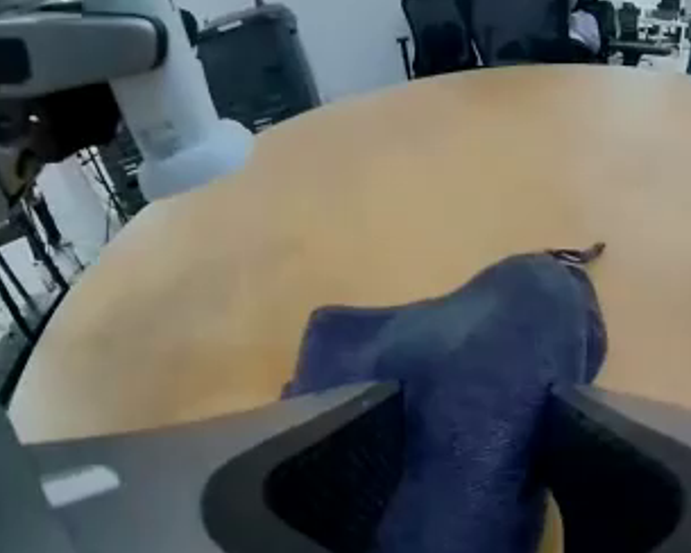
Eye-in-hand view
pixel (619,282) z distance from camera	13.4 centimetres
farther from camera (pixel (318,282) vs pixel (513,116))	pixel (513,116)
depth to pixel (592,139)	25.4 centimetres
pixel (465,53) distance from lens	190.5 centimetres
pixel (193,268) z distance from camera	28.5 centimetres
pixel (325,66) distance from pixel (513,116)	224.8 centimetres
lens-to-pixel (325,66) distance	218.1 centimetres
